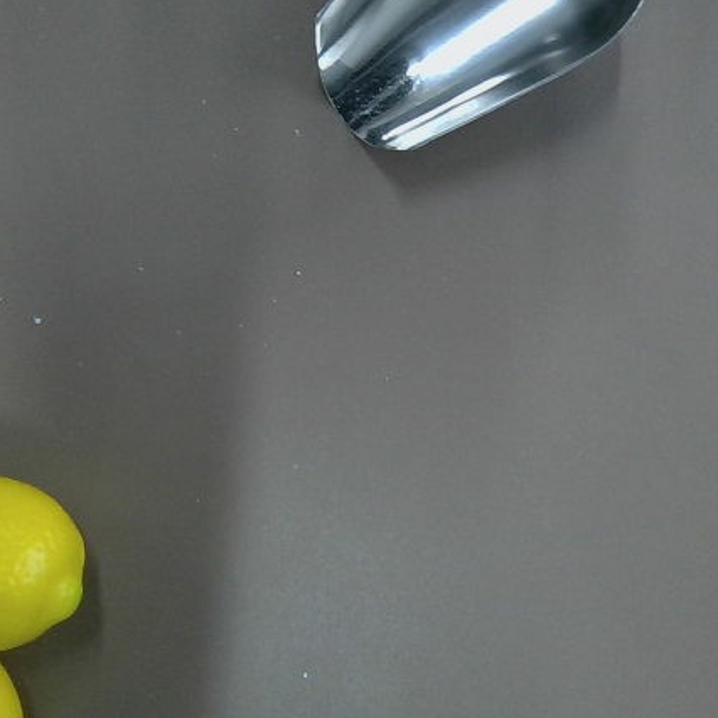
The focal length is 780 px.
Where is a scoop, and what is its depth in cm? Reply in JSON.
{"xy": [481, 19], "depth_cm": 32.8}
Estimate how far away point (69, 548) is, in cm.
31.4
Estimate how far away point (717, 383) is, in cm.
35.3
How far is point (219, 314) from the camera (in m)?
0.352
